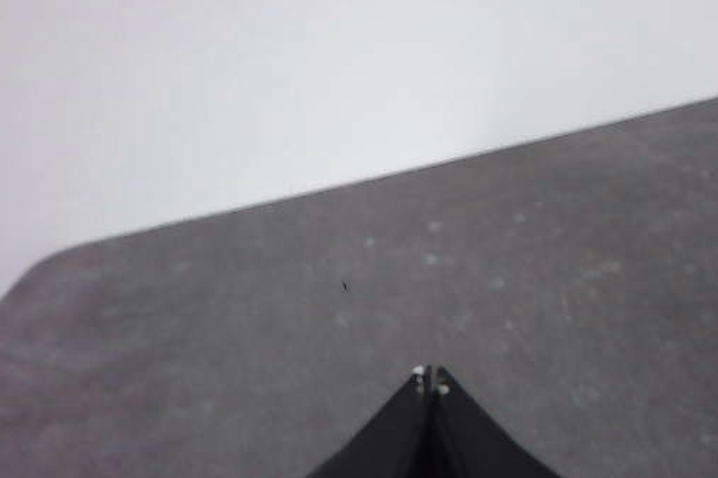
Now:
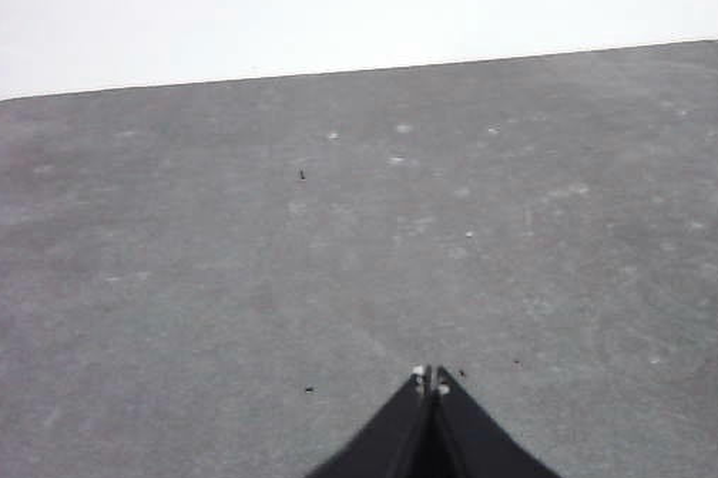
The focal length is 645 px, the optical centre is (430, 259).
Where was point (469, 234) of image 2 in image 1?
[509, 325]
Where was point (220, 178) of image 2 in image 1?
[270, 299]
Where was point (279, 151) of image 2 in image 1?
[322, 265]
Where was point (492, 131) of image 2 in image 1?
[520, 218]
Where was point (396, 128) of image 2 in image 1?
[429, 227]
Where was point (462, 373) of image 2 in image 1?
hidden
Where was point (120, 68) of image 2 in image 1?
[171, 205]
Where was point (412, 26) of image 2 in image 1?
[433, 127]
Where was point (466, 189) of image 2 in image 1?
[501, 281]
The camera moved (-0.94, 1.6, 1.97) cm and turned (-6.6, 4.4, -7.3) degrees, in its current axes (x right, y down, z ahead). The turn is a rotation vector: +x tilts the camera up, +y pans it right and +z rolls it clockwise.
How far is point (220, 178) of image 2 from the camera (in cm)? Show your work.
In image 1: (270, 299)
Lens distortion: small
Without the rotation = (270, 299) rotated by (6.6, -4.4, 7.3) degrees = (217, 200)
Shift in y = 200 - 178 = 22 px
Pixels from centre = 200 - 259 = -59 px
Depth = (focal length * move down - pixels from centre * move ahead) / shift = (645 * 1.6 - (-59) * 1.97) / 22 = (1032 - (-116.23)) / 22 = 1148.23 / 22 = 52.2 cm
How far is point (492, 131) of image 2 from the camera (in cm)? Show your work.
In image 1: (520, 218)
Lens distortion: small
Without the rotation = (520, 218) rotated by (6.6, -4.4, 7.3) degrees = (480, 152)
Shift in y = 152 - 131 = 21 px
Pixels from centre = 152 - 259 = -107 px
Depth = (focal length * move down - pixels from centre * move ahead) / shift = (645 * 1.6 - (-107) * 1.97) / 21 = (1032 - (-210.79)) / 21 = 1242.79 / 21 = 59.2 cm
